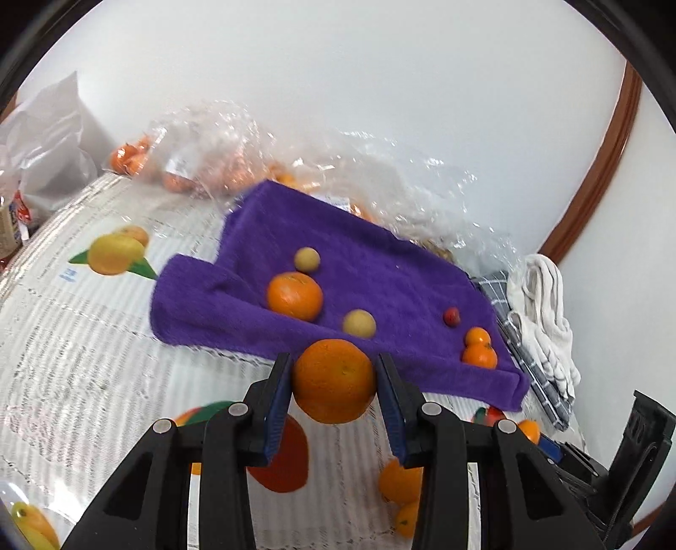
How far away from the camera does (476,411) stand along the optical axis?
0.726ft

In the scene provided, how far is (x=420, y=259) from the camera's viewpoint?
1.200ft

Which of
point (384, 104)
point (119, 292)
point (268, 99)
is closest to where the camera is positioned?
point (119, 292)

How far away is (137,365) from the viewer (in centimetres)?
11.7

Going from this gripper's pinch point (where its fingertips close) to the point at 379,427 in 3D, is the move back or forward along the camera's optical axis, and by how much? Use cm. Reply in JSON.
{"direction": "forward", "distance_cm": 3.6}

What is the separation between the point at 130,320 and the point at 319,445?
0.480 feet

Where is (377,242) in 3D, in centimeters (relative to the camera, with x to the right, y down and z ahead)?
(6.0, -6.9, 34.4)

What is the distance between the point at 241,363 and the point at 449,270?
1.105 feet

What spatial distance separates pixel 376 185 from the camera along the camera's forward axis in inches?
14.10

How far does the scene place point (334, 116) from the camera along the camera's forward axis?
331mm

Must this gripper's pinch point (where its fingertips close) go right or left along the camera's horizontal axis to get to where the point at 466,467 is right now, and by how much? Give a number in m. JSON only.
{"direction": "right", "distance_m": 0.035}

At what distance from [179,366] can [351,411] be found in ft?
0.345

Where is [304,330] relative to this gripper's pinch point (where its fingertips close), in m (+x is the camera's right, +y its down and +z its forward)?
(-0.017, -0.013, 0.024)

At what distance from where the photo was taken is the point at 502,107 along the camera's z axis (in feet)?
1.041

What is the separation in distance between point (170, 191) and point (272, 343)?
22.3 cm

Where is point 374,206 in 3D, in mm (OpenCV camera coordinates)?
(58, -124, 352)

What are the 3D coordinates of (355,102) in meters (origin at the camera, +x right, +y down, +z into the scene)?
(0.033, -0.292, 0.318)

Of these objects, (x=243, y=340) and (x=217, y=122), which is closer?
(x=243, y=340)

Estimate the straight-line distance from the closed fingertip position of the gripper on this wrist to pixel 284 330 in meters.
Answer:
0.037

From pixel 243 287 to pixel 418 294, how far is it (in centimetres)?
23.4

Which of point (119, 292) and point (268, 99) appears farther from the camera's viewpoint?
point (268, 99)

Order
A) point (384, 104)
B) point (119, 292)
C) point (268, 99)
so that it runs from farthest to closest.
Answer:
point (384, 104)
point (268, 99)
point (119, 292)

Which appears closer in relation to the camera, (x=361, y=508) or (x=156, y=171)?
(x=361, y=508)

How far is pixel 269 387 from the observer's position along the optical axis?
0.089 m

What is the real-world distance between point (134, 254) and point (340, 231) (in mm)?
238

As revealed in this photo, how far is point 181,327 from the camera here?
0.443ft

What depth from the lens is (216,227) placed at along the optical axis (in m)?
0.239
